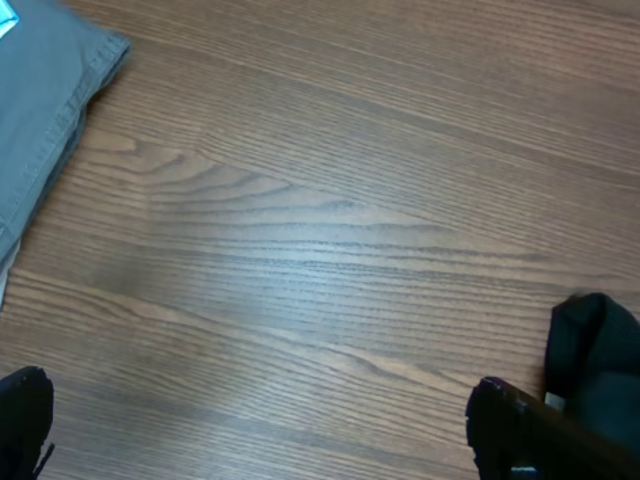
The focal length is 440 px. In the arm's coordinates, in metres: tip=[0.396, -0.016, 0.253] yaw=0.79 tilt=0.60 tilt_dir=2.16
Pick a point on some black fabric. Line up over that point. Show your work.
Black fabric: pixel (618, 369)
Going straight down, the gripper lands at: (216, 320)
Error right in the image ~ 0.324 m
Error up in the image ~ -0.036 m
Image right, in the arm's axes = (cos(yaw), sin(yaw)) = (cos(0.79), sin(0.79)) = (0.704, 0.710)
Image up, in the arm's axes = (-sin(yaw), cos(yaw)) = (-0.710, 0.704)
Move = error right * image right + error up * image up = 0.324 * (0.704, 0.710) + (-0.036) * (-0.710, 0.704) = (0.254, 0.205) m
Goal = tip + move = (0.396, -0.016) + (0.254, 0.205) = (0.650, 0.189) m
Length of the move = sqrt(0.254**2 + 0.205**2) = 0.326 m
Lined up before moving (within 0.02 m)? 0.326 >= 0.02, so no
